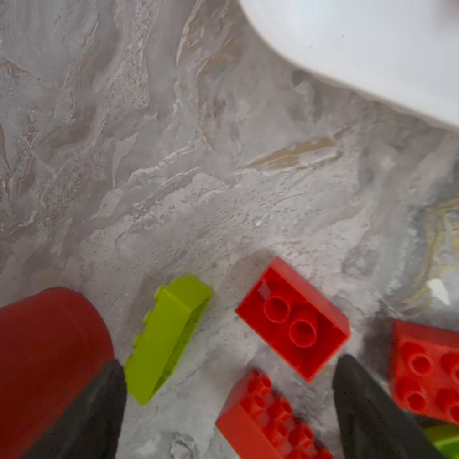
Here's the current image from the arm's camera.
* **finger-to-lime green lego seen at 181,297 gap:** 74 mm
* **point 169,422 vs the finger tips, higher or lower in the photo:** lower
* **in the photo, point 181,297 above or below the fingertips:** above
